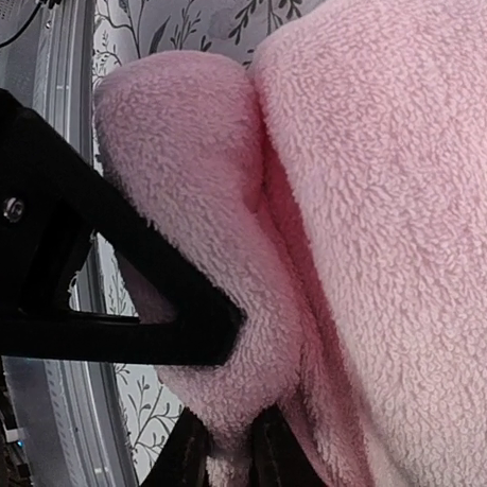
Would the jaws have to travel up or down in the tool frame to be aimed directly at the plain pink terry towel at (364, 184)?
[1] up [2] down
1
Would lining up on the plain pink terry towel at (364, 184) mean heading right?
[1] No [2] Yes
2
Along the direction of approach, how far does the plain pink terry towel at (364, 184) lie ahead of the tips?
0.3 in
